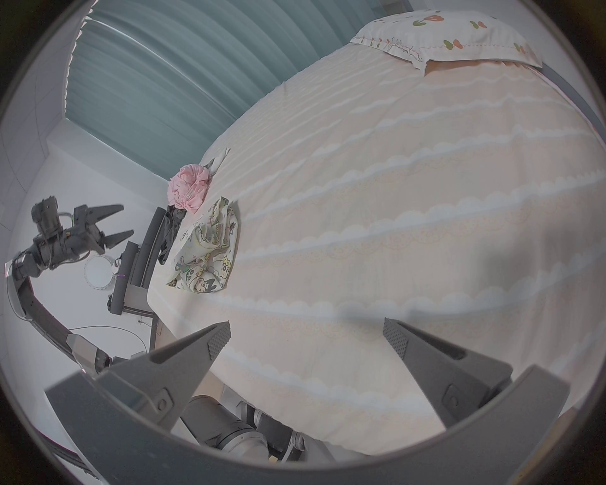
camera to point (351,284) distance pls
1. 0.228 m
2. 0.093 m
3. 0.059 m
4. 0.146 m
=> 4.
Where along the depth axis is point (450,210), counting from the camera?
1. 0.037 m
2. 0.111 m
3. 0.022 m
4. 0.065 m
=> 2.
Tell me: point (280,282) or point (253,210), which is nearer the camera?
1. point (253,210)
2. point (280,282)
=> 2.
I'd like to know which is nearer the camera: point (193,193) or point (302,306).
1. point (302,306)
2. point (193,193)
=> 1.
